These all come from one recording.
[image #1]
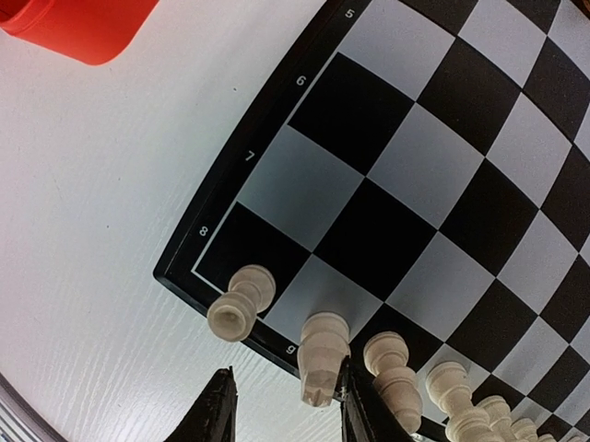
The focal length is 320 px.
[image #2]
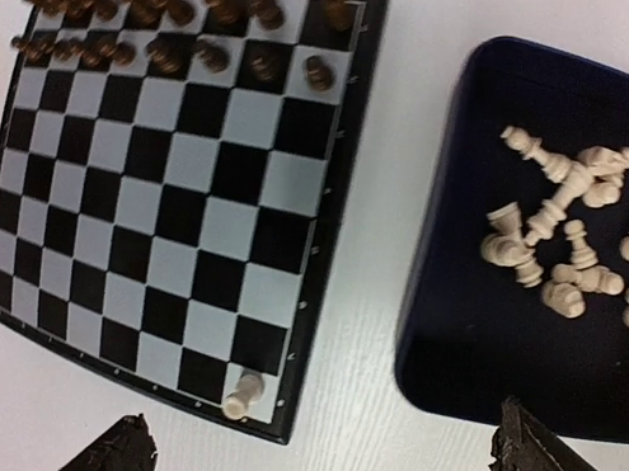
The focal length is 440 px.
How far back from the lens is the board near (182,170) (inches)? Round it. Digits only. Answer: 10
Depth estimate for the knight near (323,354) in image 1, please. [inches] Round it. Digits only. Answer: 4
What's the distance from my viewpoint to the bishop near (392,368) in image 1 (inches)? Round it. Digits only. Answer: 3
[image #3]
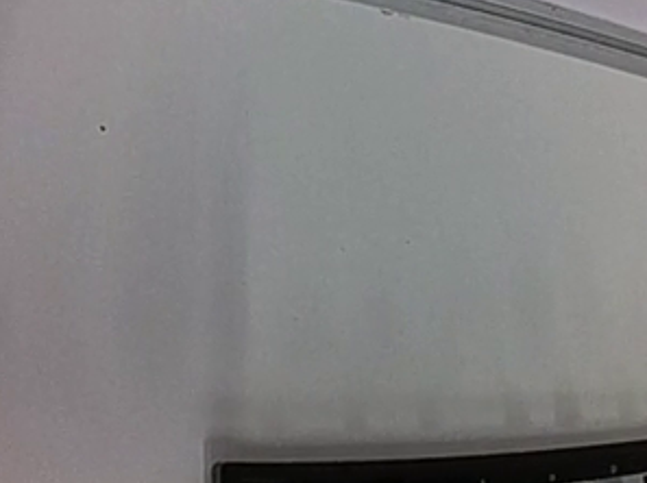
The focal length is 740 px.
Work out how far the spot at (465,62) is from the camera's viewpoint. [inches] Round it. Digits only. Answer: 13
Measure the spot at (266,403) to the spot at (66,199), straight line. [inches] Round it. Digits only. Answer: 4
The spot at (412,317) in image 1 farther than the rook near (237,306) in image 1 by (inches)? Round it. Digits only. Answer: 1
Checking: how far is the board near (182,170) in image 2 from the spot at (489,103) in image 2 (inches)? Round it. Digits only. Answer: 7
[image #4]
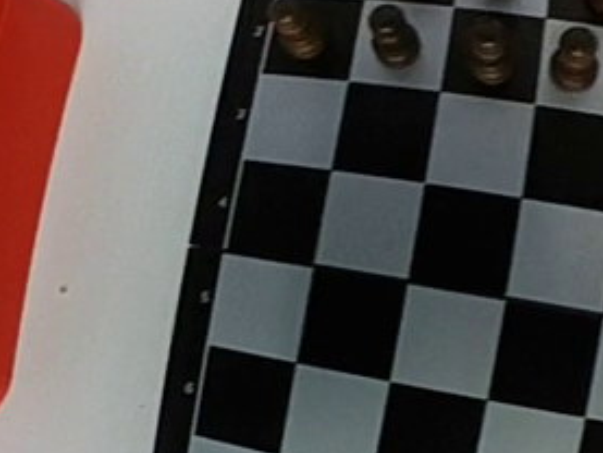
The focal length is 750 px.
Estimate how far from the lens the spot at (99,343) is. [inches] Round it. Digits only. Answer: 11
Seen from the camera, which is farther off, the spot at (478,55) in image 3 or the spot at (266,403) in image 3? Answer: spot at (478,55) in image 3
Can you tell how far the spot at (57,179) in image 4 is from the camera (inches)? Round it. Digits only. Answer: 12
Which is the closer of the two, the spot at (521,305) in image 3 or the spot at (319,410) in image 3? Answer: spot at (319,410) in image 3
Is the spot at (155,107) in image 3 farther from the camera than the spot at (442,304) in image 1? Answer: Yes
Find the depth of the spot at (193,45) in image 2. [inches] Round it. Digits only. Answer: 10
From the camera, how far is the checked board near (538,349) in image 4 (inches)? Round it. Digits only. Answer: 9
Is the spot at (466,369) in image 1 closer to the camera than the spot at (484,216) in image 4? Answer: Yes
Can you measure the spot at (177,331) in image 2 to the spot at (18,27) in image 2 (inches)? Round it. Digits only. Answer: 12
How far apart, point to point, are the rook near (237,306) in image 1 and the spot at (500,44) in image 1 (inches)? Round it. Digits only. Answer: 5
